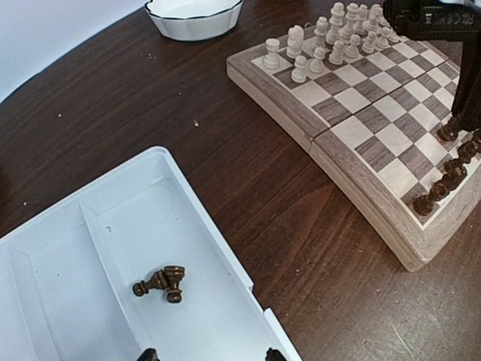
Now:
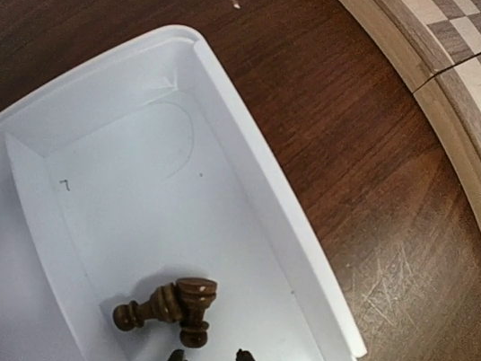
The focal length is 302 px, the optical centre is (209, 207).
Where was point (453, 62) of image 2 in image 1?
[330, 125]
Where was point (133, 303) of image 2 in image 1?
[142, 281]
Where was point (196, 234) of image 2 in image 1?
[175, 248]
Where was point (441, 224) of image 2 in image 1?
[336, 229]
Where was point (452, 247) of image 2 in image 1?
[348, 243]
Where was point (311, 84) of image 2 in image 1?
[238, 164]
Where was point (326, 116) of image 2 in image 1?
[247, 180]
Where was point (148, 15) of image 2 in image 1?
[148, 137]
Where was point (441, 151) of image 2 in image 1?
[332, 184]
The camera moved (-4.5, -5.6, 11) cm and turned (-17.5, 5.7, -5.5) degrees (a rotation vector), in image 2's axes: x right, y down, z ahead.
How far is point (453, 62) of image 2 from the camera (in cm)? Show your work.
In image 1: (330, 125)
Lens distortion: too large to triangulate
Estimated depth ≈ 12.1 cm
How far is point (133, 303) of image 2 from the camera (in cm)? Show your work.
In image 1: (142, 281)
Lens distortion: too large to triangulate
Estimated depth ≈ 11.2 cm
